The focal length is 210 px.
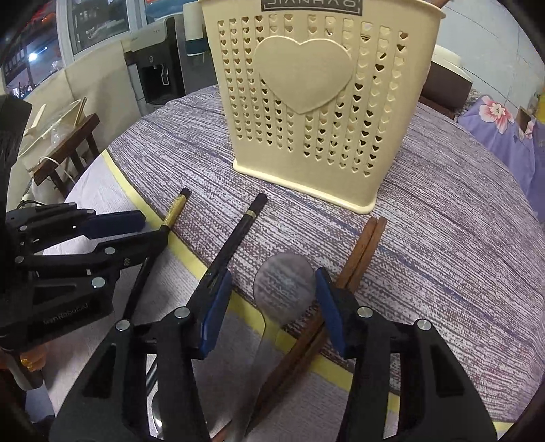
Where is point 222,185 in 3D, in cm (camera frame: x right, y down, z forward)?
(-4.4, -2.9, 17.7)

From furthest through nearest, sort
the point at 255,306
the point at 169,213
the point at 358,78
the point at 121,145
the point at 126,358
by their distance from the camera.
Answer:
the point at 121,145, the point at 169,213, the point at 255,306, the point at 358,78, the point at 126,358

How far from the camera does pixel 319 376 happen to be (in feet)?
0.291

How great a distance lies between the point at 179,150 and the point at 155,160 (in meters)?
0.032

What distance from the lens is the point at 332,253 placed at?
0.136 metres

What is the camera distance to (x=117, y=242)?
0.099 metres

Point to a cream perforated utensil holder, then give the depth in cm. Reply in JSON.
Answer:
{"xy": [316, 102], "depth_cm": 10.5}

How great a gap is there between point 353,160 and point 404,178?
0.322 feet

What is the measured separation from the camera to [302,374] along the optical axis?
0.090m

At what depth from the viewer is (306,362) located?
0.304ft

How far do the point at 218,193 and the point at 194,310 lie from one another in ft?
0.367

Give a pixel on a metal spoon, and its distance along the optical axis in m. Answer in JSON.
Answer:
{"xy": [284, 289], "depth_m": 0.114}

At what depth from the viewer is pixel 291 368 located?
0.300 feet

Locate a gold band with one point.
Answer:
(174, 210)

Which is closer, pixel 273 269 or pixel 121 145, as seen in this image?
pixel 273 269

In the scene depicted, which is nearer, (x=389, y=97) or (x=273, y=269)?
(x=389, y=97)

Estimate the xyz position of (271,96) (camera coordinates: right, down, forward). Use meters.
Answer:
(-0.001, -0.078, 0.116)

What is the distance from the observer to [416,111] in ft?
0.997

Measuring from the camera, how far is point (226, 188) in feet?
0.575
